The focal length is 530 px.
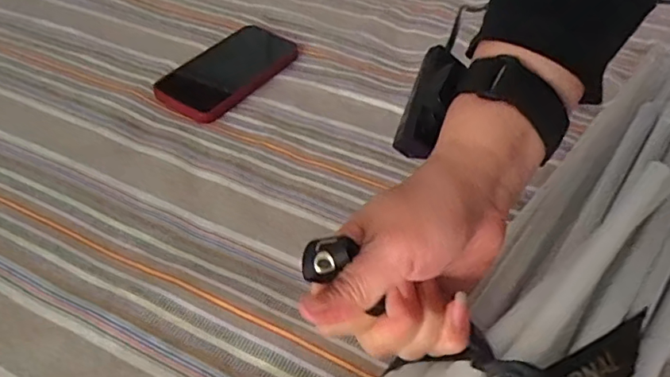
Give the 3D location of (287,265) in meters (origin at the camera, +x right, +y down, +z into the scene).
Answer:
(-0.037, 0.060, 0.410)

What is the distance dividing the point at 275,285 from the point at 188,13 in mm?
418

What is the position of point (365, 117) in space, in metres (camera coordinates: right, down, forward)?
(0.031, -0.072, 0.533)

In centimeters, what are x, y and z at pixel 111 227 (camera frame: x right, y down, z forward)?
(-18.1, 3.1, 42.7)

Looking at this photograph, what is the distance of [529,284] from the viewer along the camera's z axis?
1.074 feet

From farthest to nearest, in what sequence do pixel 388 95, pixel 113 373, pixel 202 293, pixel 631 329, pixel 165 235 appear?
1. pixel 388 95
2. pixel 165 235
3. pixel 202 293
4. pixel 113 373
5. pixel 631 329

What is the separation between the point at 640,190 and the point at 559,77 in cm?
9.5

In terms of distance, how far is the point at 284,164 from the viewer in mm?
487

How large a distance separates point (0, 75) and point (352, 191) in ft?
1.336

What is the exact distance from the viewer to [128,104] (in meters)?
0.532

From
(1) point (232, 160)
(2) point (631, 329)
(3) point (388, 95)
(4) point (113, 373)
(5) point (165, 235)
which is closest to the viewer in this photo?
(2) point (631, 329)

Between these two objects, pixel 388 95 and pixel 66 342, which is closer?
pixel 66 342

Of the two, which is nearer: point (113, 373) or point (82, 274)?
point (113, 373)

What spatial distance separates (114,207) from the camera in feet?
1.446

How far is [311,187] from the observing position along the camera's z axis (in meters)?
0.465

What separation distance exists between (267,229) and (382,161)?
0.418 ft

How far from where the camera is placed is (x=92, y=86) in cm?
55.5

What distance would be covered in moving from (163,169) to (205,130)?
2.47 inches

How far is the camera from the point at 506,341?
0.269 metres

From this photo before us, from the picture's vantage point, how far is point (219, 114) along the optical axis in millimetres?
527

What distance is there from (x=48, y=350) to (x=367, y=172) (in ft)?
0.928

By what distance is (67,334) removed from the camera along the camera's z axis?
36.2 cm

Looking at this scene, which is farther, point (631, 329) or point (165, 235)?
point (165, 235)
